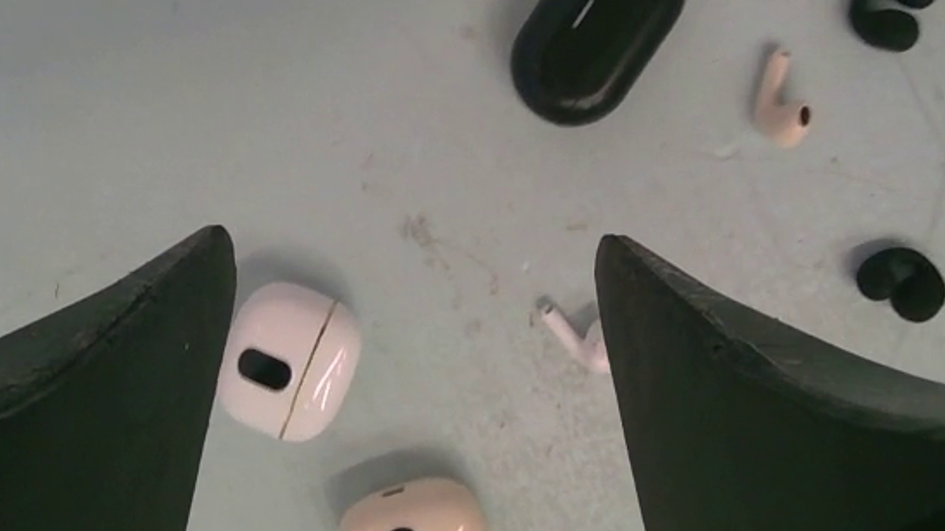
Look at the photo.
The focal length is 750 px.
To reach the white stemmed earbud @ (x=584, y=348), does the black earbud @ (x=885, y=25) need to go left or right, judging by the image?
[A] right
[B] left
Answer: B
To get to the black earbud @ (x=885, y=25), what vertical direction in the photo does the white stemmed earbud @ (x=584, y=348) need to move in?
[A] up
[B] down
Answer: A
